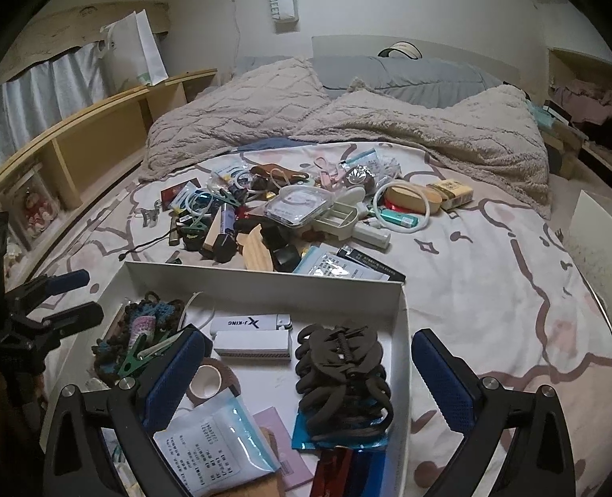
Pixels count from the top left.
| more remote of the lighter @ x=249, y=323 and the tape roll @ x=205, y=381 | the lighter |
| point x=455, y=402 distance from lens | 0.060 meters |
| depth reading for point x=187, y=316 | 0.228 meters |
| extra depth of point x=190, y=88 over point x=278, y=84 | 0.375 meters |
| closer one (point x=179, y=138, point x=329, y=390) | point x=329, y=390 |
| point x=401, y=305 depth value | 0.174 meters |
